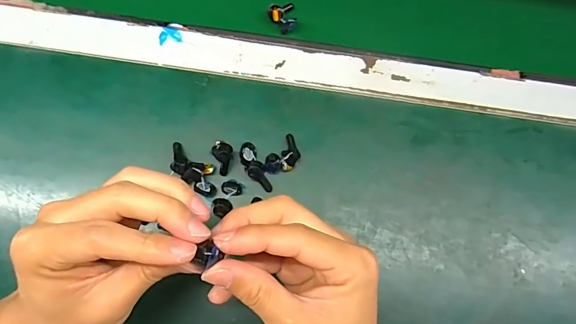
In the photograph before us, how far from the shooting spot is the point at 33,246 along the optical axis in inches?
7.65

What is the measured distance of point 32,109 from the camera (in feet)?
1.177

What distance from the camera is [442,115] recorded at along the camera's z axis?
0.373 metres

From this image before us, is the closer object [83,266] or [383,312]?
[83,266]

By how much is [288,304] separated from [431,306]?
171 millimetres

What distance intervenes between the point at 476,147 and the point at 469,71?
0.254 ft

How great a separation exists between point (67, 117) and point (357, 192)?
0.269m

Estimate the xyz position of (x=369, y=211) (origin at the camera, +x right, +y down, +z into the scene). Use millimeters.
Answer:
(72, 43, 348)

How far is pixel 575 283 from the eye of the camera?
1.115ft

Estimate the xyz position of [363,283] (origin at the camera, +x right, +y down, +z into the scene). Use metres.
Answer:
(0.042, 0.067, 0.218)

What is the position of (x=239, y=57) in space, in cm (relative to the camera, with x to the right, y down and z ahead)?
(-4.7, -10.0, 37.8)

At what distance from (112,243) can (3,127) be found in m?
0.245

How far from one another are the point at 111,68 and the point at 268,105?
0.491 ft

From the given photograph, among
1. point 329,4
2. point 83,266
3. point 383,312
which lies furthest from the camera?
point 329,4

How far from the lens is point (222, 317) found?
1.049 feet

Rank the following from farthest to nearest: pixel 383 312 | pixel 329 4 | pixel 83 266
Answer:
1. pixel 329 4
2. pixel 383 312
3. pixel 83 266

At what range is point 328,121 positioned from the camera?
369 millimetres

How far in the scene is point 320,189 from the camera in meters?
0.354

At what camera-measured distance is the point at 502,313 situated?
0.334 meters

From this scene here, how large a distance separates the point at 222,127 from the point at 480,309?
0.272 m

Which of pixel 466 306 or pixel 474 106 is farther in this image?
pixel 474 106

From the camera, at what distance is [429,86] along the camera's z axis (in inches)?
14.89
